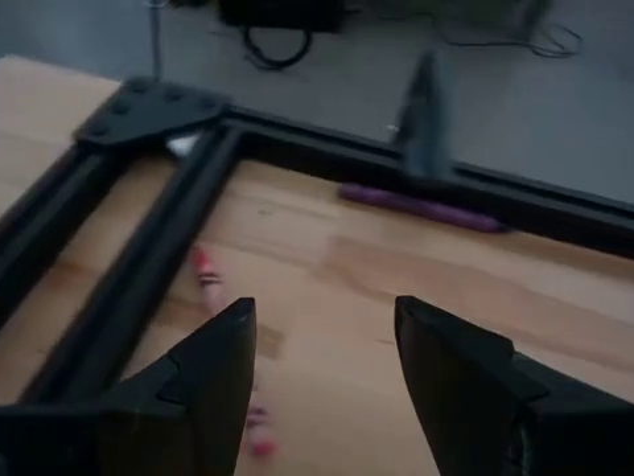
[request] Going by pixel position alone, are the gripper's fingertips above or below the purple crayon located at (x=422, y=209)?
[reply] below
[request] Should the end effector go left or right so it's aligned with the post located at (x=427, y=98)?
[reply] right
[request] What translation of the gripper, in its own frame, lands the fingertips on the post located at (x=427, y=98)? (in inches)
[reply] right by 2.5 in, up by 1.9 in, forward by 5.8 in
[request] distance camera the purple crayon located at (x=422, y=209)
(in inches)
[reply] about 8.8 in
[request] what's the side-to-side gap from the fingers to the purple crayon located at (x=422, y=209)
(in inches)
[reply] right by 2.3 in
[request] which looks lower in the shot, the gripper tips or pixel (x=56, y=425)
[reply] pixel (x=56, y=425)
